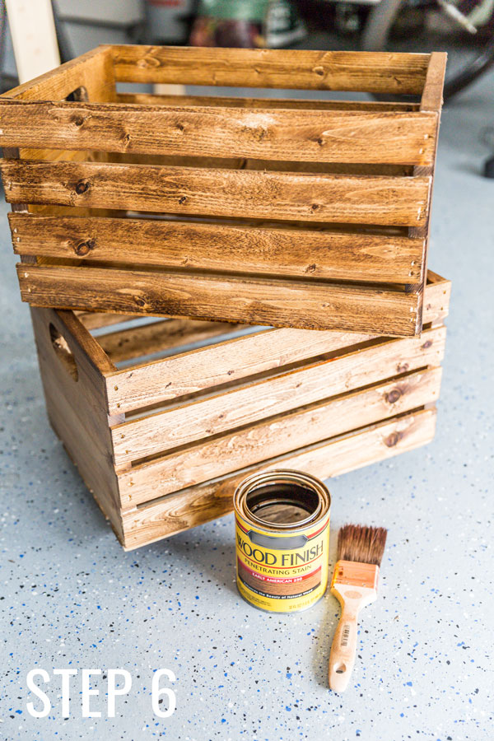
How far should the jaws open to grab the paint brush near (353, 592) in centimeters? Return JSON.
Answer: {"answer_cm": 5}
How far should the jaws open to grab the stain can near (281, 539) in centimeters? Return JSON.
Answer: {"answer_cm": 10}
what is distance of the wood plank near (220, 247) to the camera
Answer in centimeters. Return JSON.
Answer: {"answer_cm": 124}
